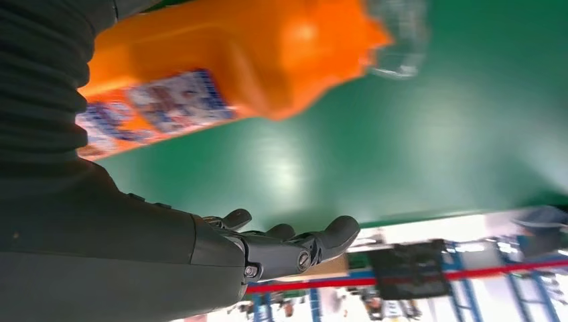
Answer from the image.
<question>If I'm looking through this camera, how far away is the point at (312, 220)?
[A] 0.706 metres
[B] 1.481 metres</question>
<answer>[A]</answer>
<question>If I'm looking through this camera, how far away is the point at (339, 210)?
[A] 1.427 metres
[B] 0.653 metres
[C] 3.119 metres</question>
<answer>[B]</answer>
